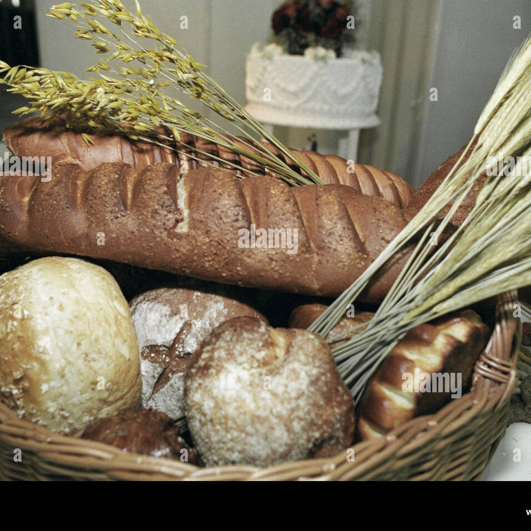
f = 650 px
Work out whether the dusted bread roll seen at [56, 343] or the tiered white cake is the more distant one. The tiered white cake is further.
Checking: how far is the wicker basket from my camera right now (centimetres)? 46.8 centimetres, roughly.
